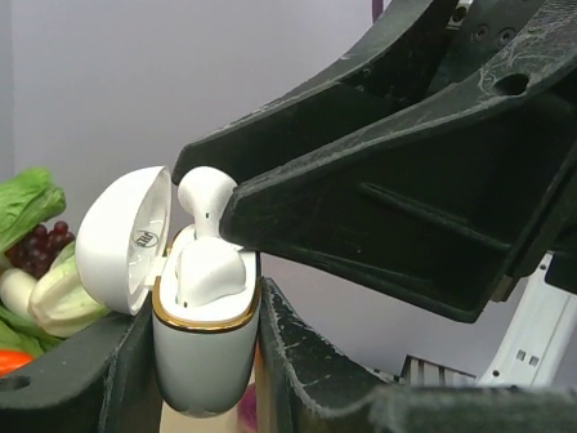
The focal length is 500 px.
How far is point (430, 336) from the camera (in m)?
0.74
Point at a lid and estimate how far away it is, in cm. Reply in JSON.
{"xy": [122, 231], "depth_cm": 10.2}
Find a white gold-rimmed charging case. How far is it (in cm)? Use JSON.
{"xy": [125, 260], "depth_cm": 10.0}
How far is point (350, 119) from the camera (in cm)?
16.5
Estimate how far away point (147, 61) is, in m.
0.76
